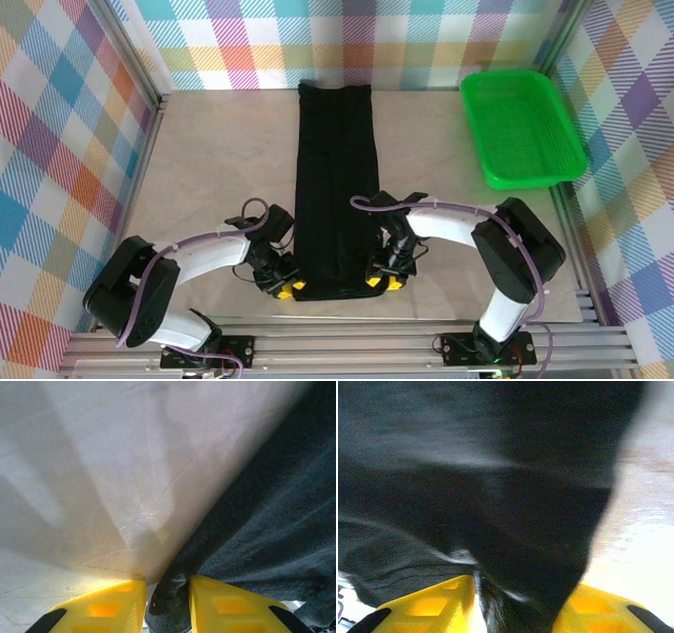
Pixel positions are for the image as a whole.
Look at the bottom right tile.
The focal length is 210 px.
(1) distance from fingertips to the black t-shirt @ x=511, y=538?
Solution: 3.0 cm
